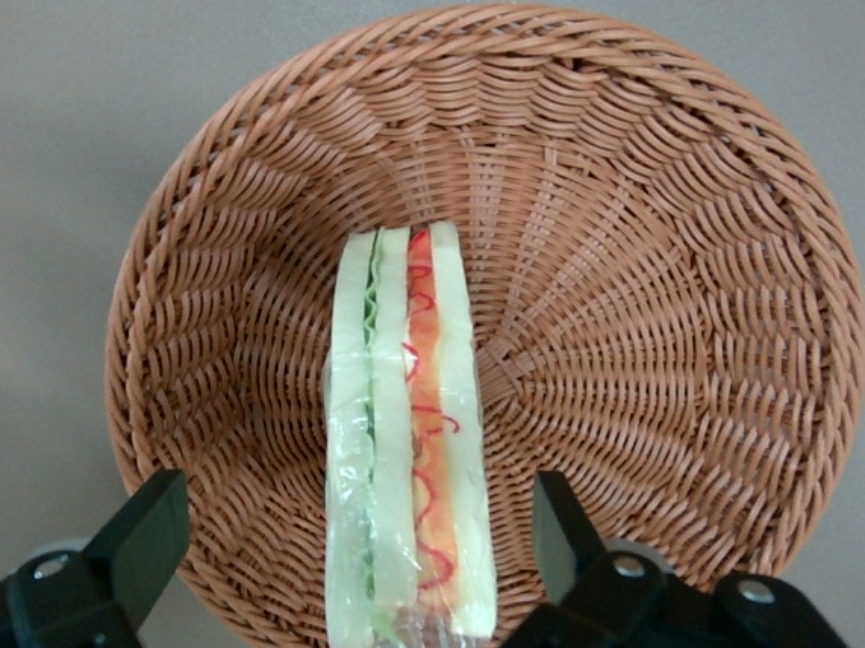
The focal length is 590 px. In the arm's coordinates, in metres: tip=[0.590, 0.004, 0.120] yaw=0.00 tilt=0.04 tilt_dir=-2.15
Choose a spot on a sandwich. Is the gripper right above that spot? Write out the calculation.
Sandwich: pixel (409, 435)
Where the gripper would land: (370, 449)
Gap right in the picture ≈ 0.012 m
Gap up in the picture ≈ 0.003 m
Picture right, in the arm's axes = (cos(yaw), sin(yaw)) = (cos(0.00), sin(0.00)) = (1.000, 0.000)
Picture up, in the arm's axes = (-sin(yaw), cos(yaw)) = (0.000, 1.000)
Move = gap right * picture right + gap up * picture up = 0.012 * (1.000, 0.000) + 0.003 * (0.000, 1.000) = (0.012, 0.003) m
Goal = tip + move = (0.590, 0.004) + (0.012, 0.003) = (0.602, 0.007) m
Distance to move = sqrt(0.012^2 + 0.003^2) = 0.012 m
Lined up (within 0.02 m)? 0.012 < 0.02, so yes
